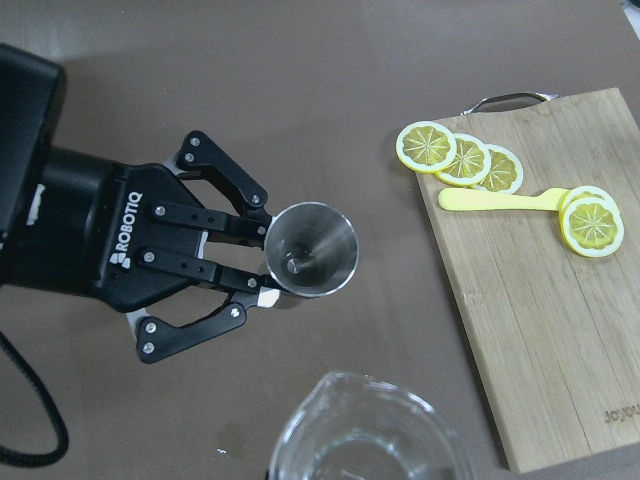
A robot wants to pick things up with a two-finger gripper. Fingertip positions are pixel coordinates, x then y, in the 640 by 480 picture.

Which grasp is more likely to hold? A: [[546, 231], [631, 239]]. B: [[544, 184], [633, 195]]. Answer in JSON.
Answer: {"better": "A", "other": "slips"}

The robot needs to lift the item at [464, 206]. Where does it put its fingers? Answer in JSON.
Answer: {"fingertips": [[523, 189], [529, 222]]}

